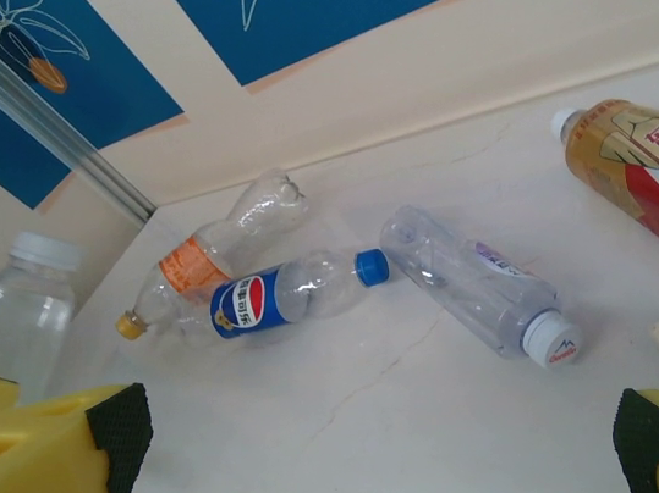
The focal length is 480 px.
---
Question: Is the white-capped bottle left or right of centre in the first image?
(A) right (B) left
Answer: A

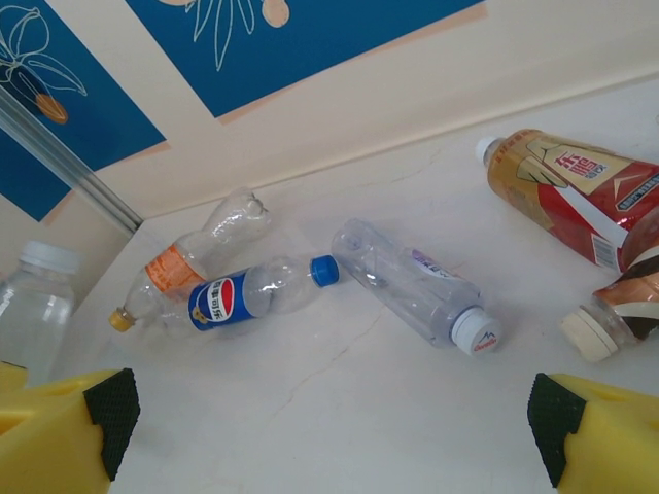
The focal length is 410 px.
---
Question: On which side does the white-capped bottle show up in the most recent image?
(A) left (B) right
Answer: B

